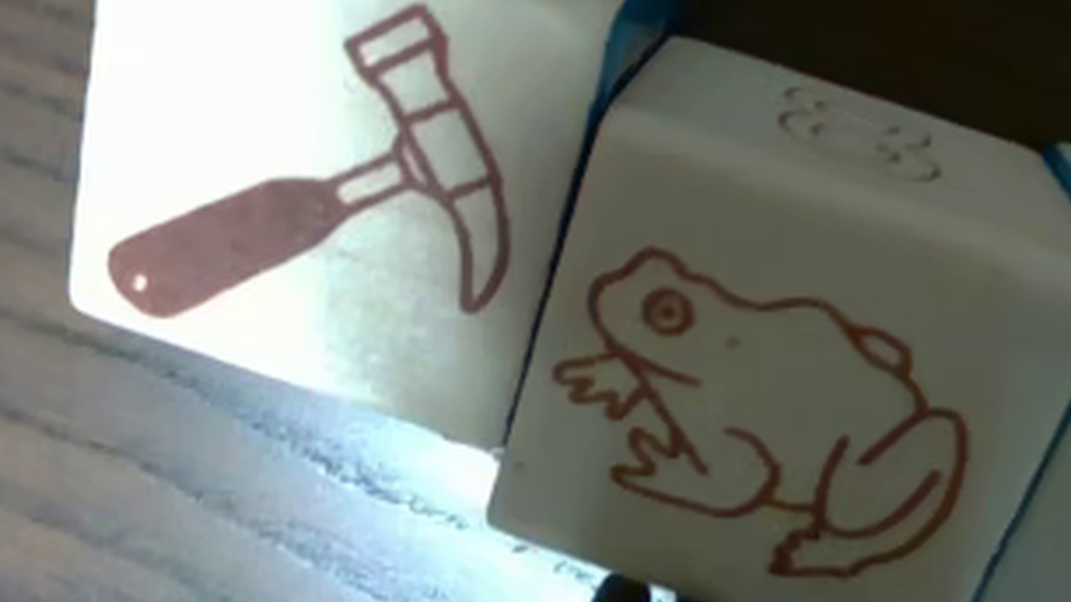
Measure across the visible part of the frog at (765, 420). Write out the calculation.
True span ≈ 2.3 cm
Edge pixels: (600, 337), (951, 513)
Span in the image = √((951 − 600)² + (513 − 337)²) = 393 px
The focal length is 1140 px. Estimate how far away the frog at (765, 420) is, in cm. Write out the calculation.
Depth = focal length × true span ÷ span in the image = 1140 × 2.3 ÷ 393 = 6.7 cm
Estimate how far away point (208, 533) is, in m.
0.113
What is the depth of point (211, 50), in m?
0.065
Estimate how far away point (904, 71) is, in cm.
8.8
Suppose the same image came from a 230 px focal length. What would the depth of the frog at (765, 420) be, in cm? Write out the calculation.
Depth = focal length × true span ÷ span in the image = 230 × 2.3 ÷ 393 = 1.3 cm
